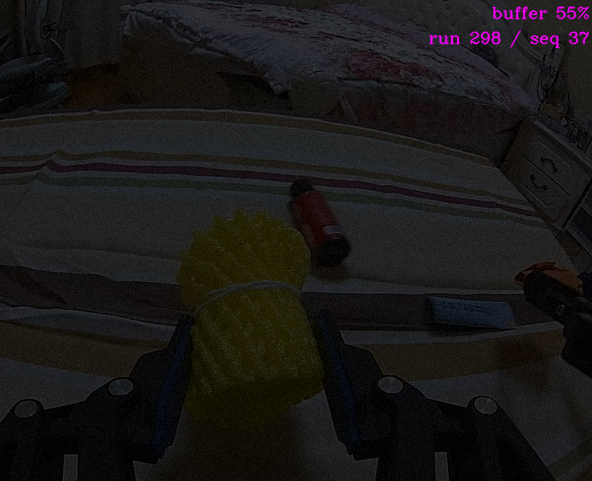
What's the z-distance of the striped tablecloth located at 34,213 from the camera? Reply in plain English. 18.2 cm.
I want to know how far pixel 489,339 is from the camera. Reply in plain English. It's 18.6 cm away.
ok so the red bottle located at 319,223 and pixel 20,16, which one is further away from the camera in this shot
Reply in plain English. It would be pixel 20,16.
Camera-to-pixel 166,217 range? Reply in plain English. The camera is 20.6 cm from pixel 166,217.
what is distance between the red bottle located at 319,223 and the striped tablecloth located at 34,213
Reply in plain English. Approximately 20.0 cm.
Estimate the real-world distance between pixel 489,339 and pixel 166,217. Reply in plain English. Roughly 23.1 cm in a straight line.
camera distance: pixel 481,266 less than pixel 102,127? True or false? True
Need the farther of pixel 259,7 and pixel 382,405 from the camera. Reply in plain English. Pixel 259,7 is the farther one.
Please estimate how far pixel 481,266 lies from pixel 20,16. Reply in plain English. About 280.7 cm apart.
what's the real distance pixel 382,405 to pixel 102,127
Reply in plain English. Around 33.7 cm, point to point.
